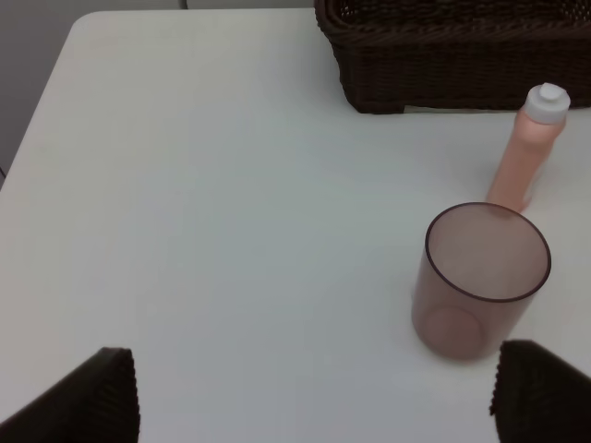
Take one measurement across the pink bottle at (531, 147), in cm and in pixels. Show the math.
True span ≈ 3.1 cm
Edges: (509, 137), (549, 156)
Apparent span = √((549 - 509)² + (156 - 137)²) = 44 px
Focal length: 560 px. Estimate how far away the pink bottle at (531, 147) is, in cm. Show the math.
Depth = focal length × true span / apparent span = 560 × 3.1 / 44 = 39.5 cm
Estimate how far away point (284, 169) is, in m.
0.51
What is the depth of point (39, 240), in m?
0.46
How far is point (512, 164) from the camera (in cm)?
42.6
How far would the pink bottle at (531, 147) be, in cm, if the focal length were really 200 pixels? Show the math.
Depth = focal length × true span / apparent span = 200 × 3.1 / 44 = 14.1 cm
